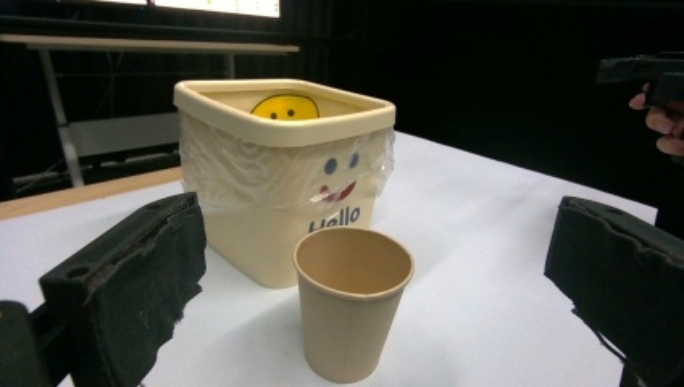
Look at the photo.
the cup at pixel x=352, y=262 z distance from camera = 25.7cm
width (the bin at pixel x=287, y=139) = 18.8cm
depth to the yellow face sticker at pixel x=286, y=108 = 40.9cm
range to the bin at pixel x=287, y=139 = 23.8cm
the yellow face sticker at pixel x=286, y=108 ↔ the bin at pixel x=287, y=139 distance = 18.4cm
